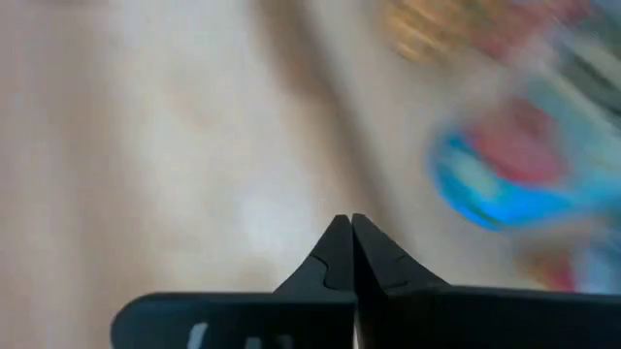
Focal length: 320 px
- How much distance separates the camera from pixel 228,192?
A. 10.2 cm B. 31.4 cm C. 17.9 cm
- C.
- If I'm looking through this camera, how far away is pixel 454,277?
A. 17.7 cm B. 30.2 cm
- A.
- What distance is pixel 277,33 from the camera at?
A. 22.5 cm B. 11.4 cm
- A.
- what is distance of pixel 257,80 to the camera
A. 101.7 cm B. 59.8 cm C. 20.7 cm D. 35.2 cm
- C.
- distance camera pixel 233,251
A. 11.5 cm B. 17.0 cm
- B.
